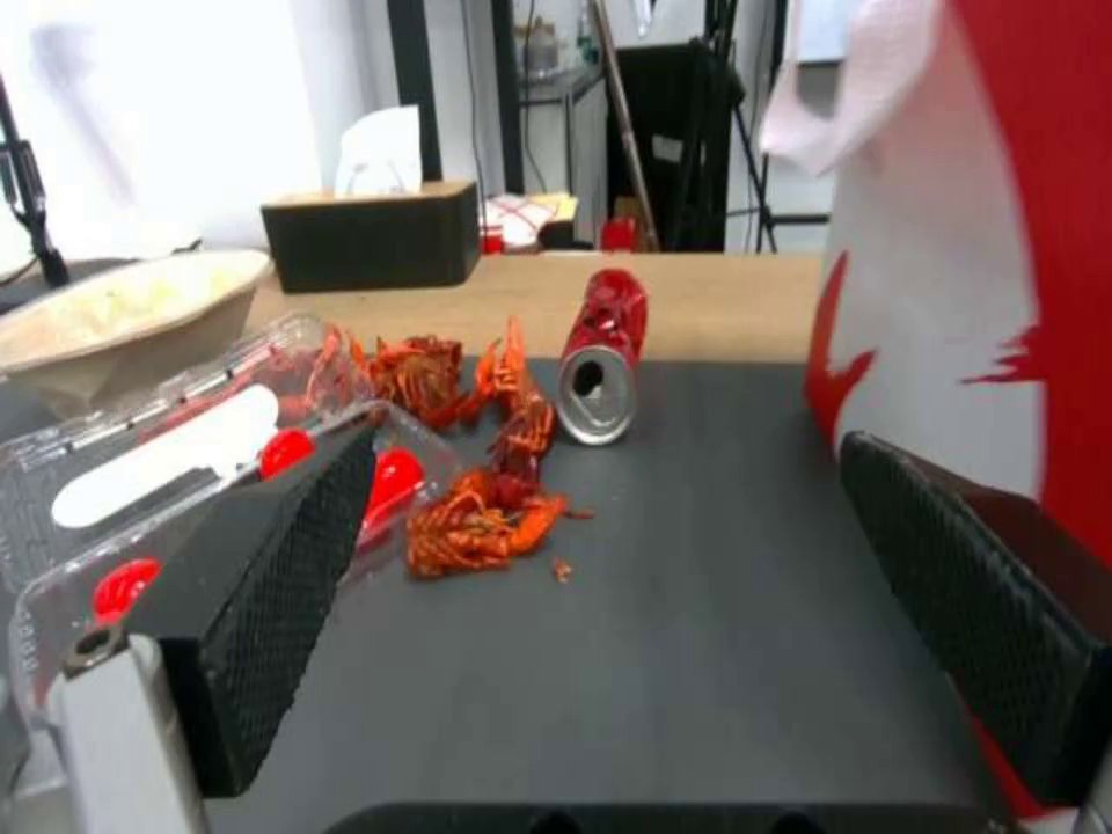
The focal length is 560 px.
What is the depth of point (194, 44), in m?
0.683
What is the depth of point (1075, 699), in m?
0.069
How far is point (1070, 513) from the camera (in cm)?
16.0
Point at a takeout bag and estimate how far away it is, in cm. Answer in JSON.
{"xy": [963, 334], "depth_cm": 19.8}
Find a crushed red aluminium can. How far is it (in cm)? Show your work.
Location: (597, 397)
Opposite edges: (564, 351), (638, 361)
Apparent size = √((638 − 564)² + (361 − 351)²) = 75 px
Physical size ≈ 5.1 cm
Depth = focal length × physical size ÷ apparent size = 560 × 5.1 ÷ 75 = 38.1 cm
